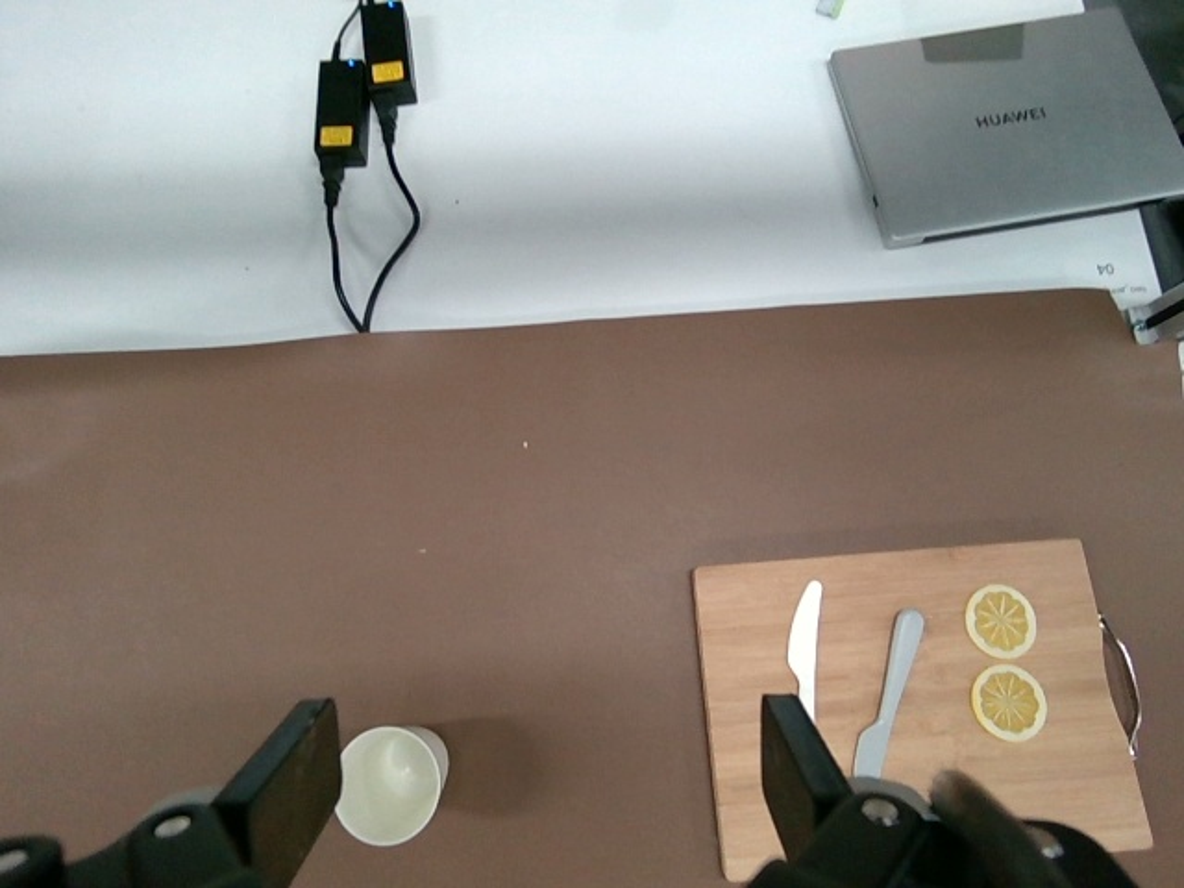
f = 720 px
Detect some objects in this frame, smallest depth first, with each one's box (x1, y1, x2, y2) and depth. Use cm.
1. white cup: [335, 727, 450, 845], 54.5 cm
2. wooden cutting board: [694, 540, 1151, 881], 55.0 cm
3. lemon slice: [971, 664, 1047, 742], 56.2 cm
4. white knife: [786, 579, 823, 720], 57.5 cm
5. white knife: [853, 609, 925, 777], 57.5 cm
6. lemon slice: [966, 585, 1036, 659], 57.7 cm
7. gray laptop: [829, 9, 1184, 248], 71.5 cm
8. black power adapter: [314, 59, 370, 205], 71.6 cm
9. black power adapter: [361, 0, 416, 105], 74.6 cm

